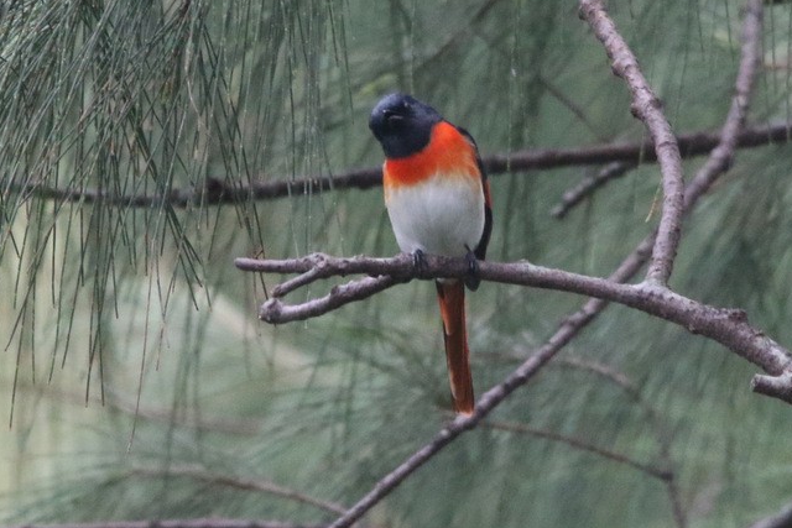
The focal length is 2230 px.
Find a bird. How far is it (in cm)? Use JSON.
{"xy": [437, 210], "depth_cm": 103.0}
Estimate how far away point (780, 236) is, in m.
1.161
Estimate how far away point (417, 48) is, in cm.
104.0
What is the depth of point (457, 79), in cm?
106.3
